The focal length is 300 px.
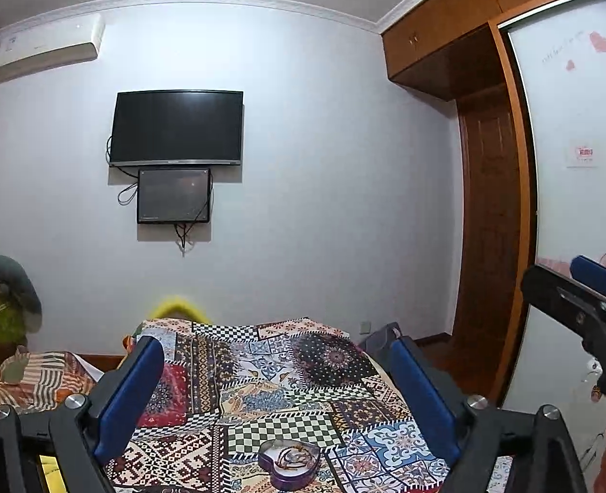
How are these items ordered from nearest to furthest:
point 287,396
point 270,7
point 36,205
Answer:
point 287,396 < point 36,205 < point 270,7

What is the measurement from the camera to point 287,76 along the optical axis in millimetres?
1629

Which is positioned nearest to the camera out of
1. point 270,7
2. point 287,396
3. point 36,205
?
point 287,396

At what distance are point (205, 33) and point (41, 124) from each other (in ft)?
3.793

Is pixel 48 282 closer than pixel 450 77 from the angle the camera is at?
Yes

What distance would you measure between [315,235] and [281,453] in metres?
1.442

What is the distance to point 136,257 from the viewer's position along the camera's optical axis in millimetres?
1431

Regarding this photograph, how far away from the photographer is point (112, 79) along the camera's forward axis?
126.8cm

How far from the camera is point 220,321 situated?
1.624m

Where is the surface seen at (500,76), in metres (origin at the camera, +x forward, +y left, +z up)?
(1.431, -1.366, 1.149)

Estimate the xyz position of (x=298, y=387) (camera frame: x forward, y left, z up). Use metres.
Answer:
(0.779, 0.007, -0.401)

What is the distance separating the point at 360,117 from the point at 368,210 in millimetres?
622

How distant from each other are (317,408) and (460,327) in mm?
1973

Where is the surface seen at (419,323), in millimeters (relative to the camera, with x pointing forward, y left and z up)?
(2146, -923, -586)

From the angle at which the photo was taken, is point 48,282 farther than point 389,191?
No

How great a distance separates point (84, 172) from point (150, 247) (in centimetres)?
59.4

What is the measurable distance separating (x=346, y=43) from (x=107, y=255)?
2.073 m

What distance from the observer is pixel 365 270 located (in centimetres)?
191.6

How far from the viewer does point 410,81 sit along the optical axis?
72.40 inches

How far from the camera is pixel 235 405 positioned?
63.8 cm

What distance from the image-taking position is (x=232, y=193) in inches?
62.49

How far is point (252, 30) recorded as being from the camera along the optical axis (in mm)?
1522

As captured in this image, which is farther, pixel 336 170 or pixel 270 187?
pixel 336 170
